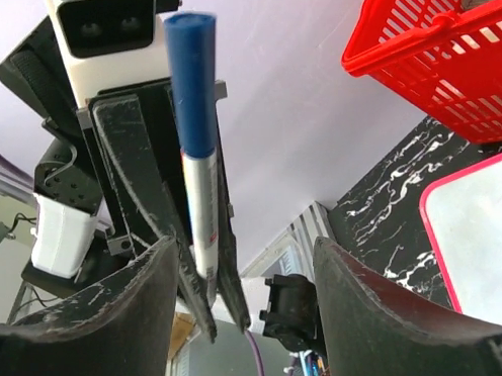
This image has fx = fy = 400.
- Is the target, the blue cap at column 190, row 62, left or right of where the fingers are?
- Pretty sure it's left.
